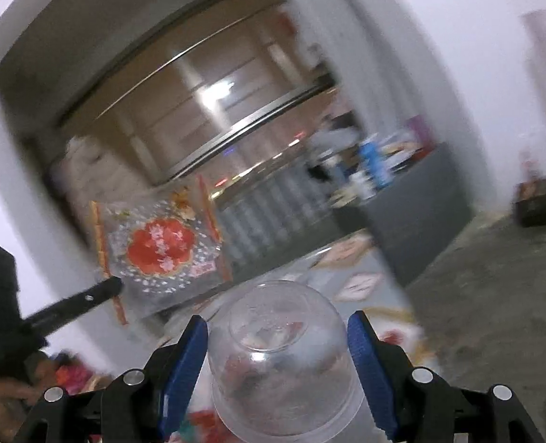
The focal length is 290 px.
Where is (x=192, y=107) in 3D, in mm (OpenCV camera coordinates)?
(-733, -1059, 2480)

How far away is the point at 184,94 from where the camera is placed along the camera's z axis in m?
2.45

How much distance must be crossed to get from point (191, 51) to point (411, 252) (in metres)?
2.53

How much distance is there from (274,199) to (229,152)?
573 millimetres

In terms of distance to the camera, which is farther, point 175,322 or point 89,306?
point 175,322

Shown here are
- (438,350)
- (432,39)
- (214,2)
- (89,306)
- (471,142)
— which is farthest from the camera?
(214,2)

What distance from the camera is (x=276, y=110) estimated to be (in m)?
2.40

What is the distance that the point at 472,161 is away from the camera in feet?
3.59

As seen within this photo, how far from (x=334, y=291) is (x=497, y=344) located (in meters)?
0.58

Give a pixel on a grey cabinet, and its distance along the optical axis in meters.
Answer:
(406, 209), 1.053 meters

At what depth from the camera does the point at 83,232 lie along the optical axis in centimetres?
183.6

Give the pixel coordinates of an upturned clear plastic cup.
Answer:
(279, 362)

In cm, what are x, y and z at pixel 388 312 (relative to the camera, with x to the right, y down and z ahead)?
(14.7, 11.4, 33.9)

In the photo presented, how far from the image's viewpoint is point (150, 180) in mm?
2587

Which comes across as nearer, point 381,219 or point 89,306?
point 89,306

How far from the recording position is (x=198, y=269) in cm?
30.2

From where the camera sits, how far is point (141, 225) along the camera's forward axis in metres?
0.28

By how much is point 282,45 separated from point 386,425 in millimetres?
2863

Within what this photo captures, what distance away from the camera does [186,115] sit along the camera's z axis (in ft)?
8.18
